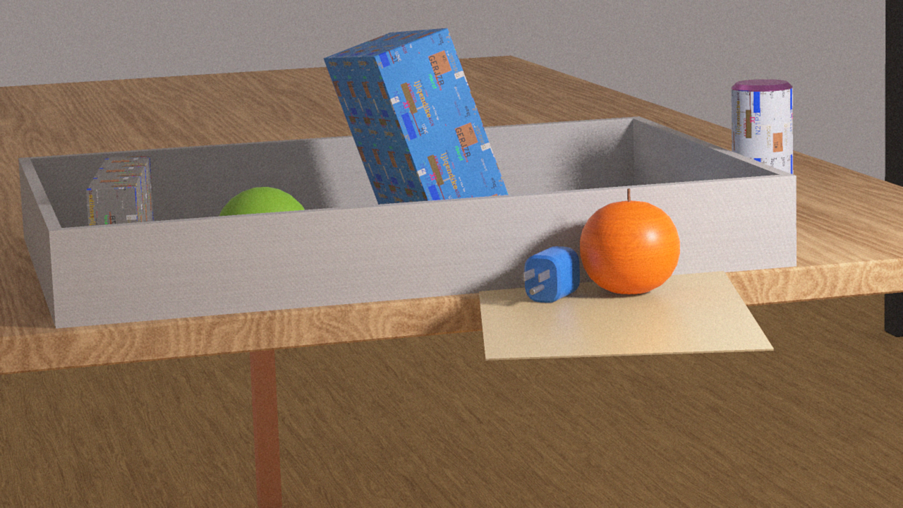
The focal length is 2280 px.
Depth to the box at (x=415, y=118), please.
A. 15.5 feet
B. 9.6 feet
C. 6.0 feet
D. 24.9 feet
C.
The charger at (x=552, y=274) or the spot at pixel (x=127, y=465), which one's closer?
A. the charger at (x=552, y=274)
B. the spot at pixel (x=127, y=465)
A.
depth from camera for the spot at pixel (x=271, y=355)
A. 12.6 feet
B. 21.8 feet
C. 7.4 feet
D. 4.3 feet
A.
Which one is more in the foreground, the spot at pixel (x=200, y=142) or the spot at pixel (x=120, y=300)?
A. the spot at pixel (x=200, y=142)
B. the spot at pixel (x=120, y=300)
B.
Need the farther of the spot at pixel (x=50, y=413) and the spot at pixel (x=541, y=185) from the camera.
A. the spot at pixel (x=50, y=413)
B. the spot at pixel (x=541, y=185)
A.
